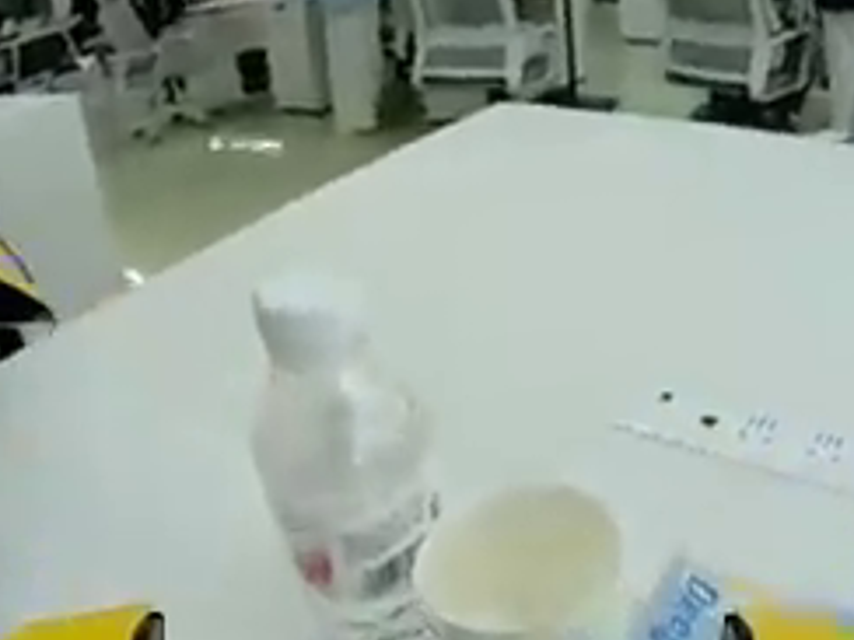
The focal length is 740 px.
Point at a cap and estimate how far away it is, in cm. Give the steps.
Position in the image: (306, 313)
Endpoints: (257, 321), (362, 321)
Apparent size = 362 - 257 = 105 px
Physical size ≈ 3.1 cm
Depth = focal length · physical size / apparent size = 740 · 3.1 / 105 = 21.8 cm
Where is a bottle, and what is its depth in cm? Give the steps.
Position in the image: (337, 442)
Endpoints: (265, 489), (428, 465)
Apparent size = √((428 - 265)² + (489 - 465)²) = 165 px
Physical size ≈ 5.4 cm
Depth = focal length · physical size / apparent size = 740 · 5.4 / 165 = 24.2 cm
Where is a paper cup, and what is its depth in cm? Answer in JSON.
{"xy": [516, 575], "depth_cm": 23.3}
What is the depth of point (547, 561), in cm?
23.6
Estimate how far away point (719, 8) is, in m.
2.357
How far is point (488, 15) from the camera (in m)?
2.804
